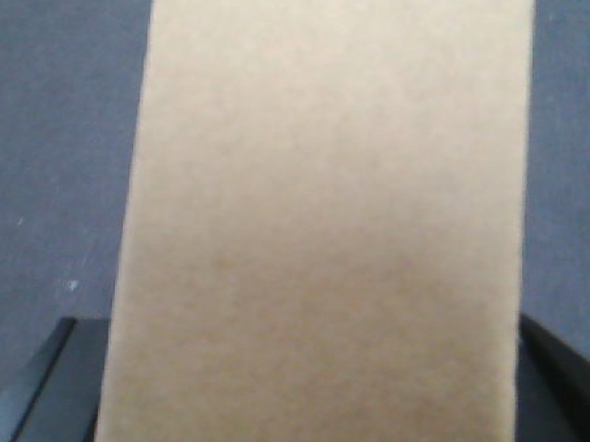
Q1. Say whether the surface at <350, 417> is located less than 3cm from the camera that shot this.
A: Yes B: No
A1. B

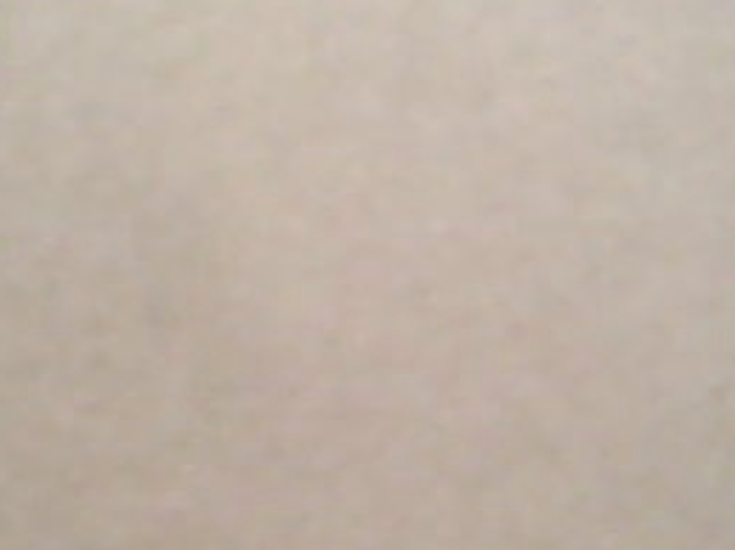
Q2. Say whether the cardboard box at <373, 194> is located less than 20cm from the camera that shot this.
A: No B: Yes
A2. B

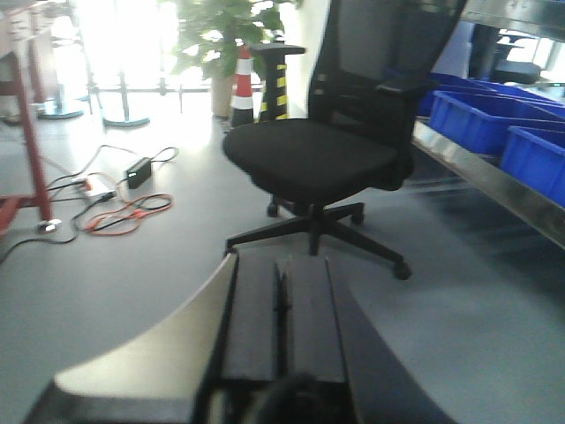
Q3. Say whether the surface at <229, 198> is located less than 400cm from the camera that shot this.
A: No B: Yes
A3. B

